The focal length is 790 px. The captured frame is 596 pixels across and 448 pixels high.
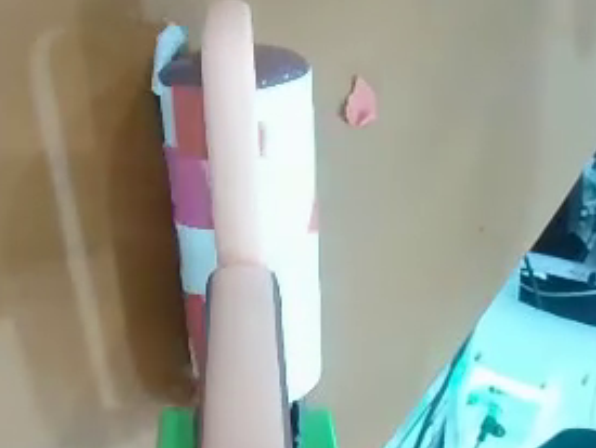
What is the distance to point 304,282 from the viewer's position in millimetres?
208

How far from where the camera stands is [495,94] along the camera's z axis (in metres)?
0.480

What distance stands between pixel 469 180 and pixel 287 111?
29.3 cm

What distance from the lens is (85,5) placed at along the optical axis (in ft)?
0.623

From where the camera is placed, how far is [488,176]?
19.47 inches

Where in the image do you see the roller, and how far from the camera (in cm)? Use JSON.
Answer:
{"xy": [245, 178], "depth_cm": 16.5}

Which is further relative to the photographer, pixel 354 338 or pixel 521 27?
pixel 521 27

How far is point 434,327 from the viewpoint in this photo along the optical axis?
45.3 cm

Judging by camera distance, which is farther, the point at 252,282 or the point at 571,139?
the point at 571,139

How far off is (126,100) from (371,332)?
20.7 cm

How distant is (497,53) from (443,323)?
16.9 centimetres

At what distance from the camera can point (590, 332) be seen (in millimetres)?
810

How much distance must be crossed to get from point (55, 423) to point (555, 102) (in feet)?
1.735

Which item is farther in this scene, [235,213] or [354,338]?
[354,338]

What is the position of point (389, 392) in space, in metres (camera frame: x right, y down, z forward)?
(0.049, 0.090, 0.412)

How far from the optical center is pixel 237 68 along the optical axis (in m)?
0.161

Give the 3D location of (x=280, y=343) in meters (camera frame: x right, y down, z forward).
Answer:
(-0.003, 0.024, 0.160)

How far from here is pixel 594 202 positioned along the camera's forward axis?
254.1 cm
